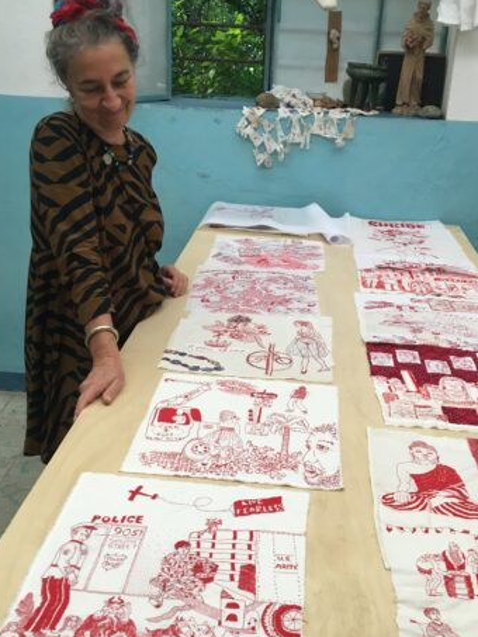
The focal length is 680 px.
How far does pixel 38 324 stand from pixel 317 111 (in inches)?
53.4

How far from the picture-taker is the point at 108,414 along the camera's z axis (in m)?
1.16

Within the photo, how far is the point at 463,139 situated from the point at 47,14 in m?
1.49

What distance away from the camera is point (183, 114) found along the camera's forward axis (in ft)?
7.98

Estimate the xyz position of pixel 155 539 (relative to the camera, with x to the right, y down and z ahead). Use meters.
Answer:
(-0.11, 0.28, 0.88)

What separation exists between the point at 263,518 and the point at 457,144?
183 centimetres

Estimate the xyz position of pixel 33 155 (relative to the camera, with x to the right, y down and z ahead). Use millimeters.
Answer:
(-390, -308, 1308)

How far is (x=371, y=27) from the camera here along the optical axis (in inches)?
110

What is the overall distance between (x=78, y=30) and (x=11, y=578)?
0.98 m

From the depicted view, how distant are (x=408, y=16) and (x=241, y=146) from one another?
961 mm

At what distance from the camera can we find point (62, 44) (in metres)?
1.30

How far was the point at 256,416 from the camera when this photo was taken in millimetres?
1163

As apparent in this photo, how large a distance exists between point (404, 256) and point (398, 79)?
2.70 ft

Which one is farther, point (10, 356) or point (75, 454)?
point (10, 356)

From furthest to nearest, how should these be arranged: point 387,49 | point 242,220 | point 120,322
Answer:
1. point 387,49
2. point 242,220
3. point 120,322

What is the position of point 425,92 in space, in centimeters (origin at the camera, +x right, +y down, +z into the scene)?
(67, -81, 246)

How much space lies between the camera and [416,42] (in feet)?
7.61

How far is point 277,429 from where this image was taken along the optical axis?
3.69ft

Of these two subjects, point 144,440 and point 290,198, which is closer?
point 144,440

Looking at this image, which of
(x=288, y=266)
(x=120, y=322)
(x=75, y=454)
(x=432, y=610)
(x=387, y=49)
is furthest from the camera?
(x=387, y=49)

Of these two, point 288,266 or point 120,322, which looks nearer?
point 120,322

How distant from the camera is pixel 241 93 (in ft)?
9.71

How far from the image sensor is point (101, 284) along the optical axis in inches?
51.2
